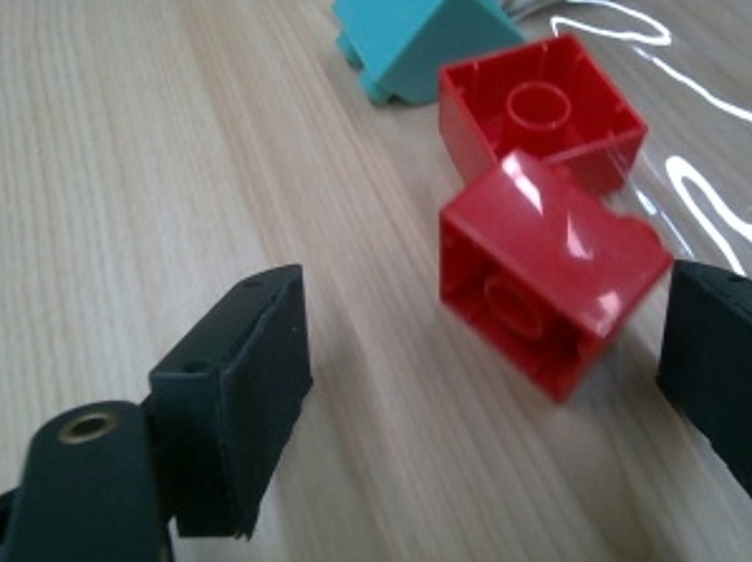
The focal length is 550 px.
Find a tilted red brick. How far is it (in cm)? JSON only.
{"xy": [543, 265], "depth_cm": 8.1}
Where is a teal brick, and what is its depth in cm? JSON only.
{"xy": [420, 13], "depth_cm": 11.9}
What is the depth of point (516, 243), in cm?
8.3
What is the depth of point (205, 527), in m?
0.064
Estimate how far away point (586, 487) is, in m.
0.094
